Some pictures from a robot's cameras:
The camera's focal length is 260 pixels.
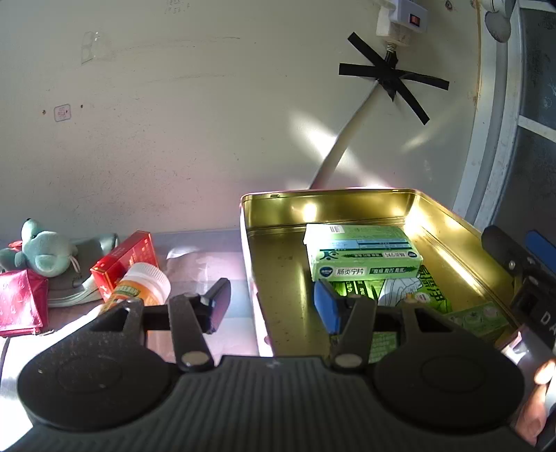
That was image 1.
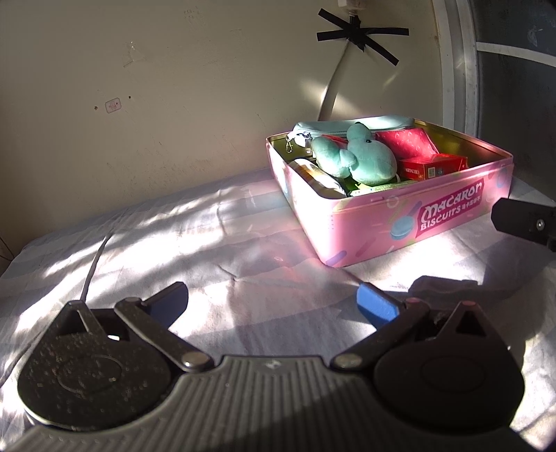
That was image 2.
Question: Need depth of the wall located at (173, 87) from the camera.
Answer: The picture puts the wall located at (173, 87) at a depth of 41.5 centimeters.

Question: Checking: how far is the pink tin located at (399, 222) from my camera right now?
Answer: The camera is separated from the pink tin located at (399, 222) by 22.6 centimeters.

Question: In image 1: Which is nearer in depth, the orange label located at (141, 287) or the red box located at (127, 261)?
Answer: Measured from the camera, the closer of the orange label located at (141, 287) and the red box located at (127, 261) is the orange label.

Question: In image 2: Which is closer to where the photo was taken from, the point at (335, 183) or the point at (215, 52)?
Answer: Of the two, the point at (335, 183) and the point at (215, 52), the one nearest the camera is the point at (335, 183).

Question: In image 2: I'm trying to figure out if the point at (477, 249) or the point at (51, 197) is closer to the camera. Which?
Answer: For the point at (477, 249) versus the point at (51, 197), closer to the camera is the point at (477, 249).

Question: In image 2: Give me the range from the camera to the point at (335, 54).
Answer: The point at (335, 54) is at a depth of 43.4 centimeters.

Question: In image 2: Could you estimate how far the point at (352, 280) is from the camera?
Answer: Along the camera's viewing axis, the point at (352, 280) is 22.5 centimeters out.

